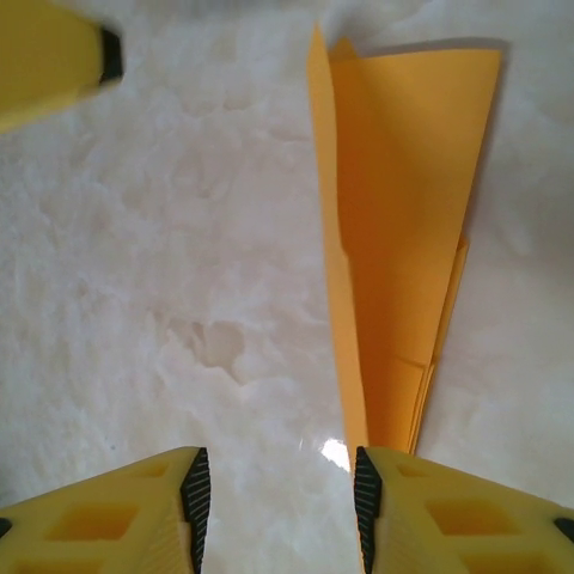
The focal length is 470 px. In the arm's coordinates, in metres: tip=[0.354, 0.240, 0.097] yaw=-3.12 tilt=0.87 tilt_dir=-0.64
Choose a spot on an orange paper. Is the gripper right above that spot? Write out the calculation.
Orange paper: at (401, 120)
Going straight down, the gripper lands at: (456, 404)
Error right in the image ~ -0.013 m
Error up in the image ~ 0.096 m
Image right, in the arm's axes = (cos(yaw), sin(yaw)) = (cos(-3.12), sin(-3.12)) = (-1.000, -0.022)
Image up, in the arm's axes = (-sin(yaw), cos(yaw)) = (0.022, -1.000)
Move = error right * image right + error up * image up = -0.013 * (-1.000, -0.022) + 0.096 * (0.022, -1.000) = (0.015, -0.096) m
Target = tip + move = (0.354, 0.240) + (0.015, -0.096) = (0.369, 0.144) m
Distance to move = sqrt(0.015**2 + (-0.096)**2) = 0.097 m
Lined up (within 0.02 m)? 0.097 >= 0.02, so no
